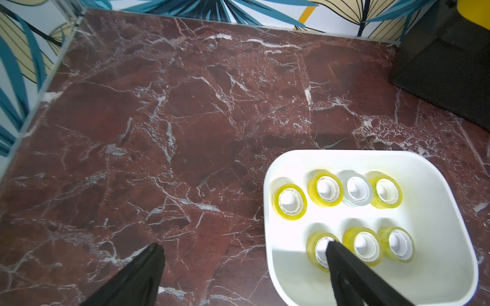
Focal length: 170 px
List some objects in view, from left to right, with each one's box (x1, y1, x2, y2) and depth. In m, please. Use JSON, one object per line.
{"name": "white plastic bin", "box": [264, 150, 478, 306], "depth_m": 0.215}
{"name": "yellow plastic object", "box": [272, 184, 307, 221], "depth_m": 0.243}
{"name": "yellow tape roll", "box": [272, 184, 307, 221], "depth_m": 0.254}
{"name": "yellow tape roll", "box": [306, 232, 339, 272], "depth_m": 0.242}
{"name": "yellow plastic object", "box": [307, 170, 344, 207], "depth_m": 0.255}
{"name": "yellow tape roll", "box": [308, 170, 344, 207], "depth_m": 0.261}
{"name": "clear tape roll", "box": [339, 170, 373, 207], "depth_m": 0.267}
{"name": "yellow tape roll", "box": [342, 227, 383, 267], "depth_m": 0.249}
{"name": "yellow plastic object", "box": [342, 227, 383, 267], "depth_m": 0.244}
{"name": "yellow plastic object", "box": [369, 174, 402, 209], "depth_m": 0.261}
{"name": "yellow tape roll", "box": [378, 227, 415, 263], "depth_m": 0.254}

